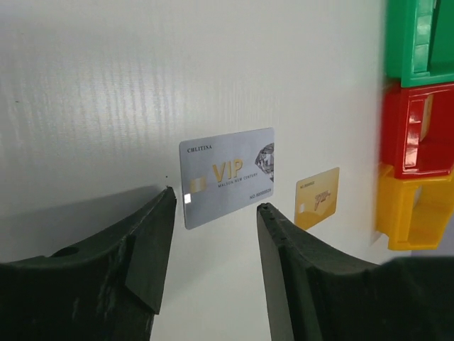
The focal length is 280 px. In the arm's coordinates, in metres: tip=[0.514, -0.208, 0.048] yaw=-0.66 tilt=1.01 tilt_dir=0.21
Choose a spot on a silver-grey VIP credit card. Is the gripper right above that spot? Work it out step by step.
Silver-grey VIP credit card: at (228, 170)
Spot straight below the gripper: (191, 201)
Error right in the picture: about 0.030 m
Error up in the picture: about 0.015 m
Picture right, in the arm's axes = (cos(yaw), sin(yaw)) = (cos(-0.66), sin(-0.66)) = (0.790, -0.613)
Picture up, in the arm's axes = (-sin(yaw), cos(yaw)) = (0.613, 0.790)
Move = error right * picture right + error up * picture up = 0.030 * (0.790, -0.613) + 0.015 * (0.613, 0.790) = (0.033, -0.007) m
Target = tip + move = (0.514, -0.208) + (0.033, -0.007) = (0.547, -0.215) m
Distance to move = sqrt(0.033^2 + (-0.007)^2) = 0.034 m
Lined up (within 0.02 m)? 0.034 >= 0.02, so no
